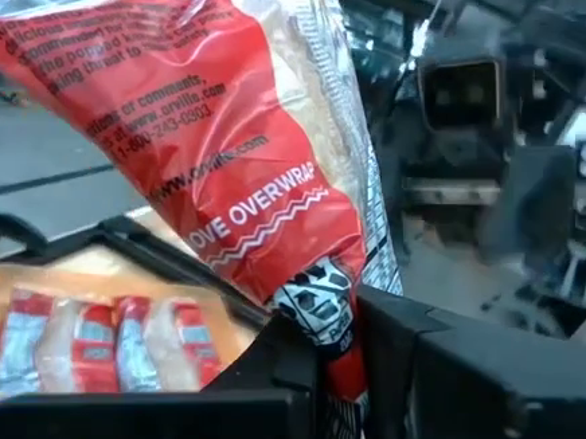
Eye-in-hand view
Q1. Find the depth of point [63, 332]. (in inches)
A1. That's 15.6 in.

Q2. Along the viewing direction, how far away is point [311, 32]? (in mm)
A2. That's 98 mm.

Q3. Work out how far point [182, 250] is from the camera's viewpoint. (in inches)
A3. That's 27.7 in.

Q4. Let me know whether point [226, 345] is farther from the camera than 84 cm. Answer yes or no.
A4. no

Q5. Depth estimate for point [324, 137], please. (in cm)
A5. It's roughly 9.3 cm from the lens.

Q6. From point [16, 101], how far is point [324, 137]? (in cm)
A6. Somewhere around 366.1 cm.

